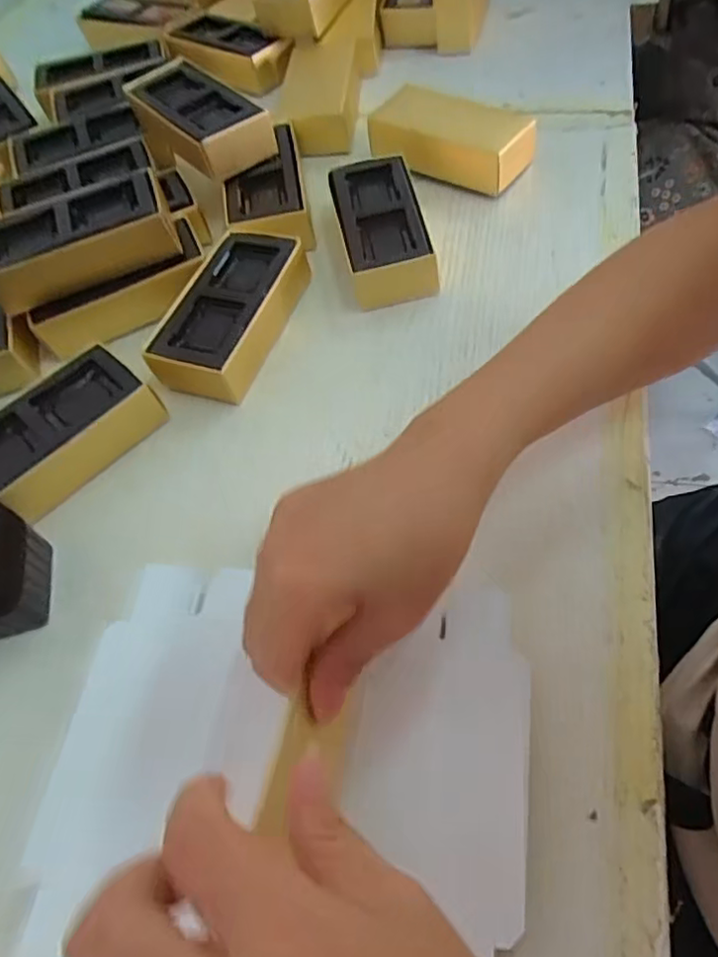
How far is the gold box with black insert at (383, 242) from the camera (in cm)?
41.8
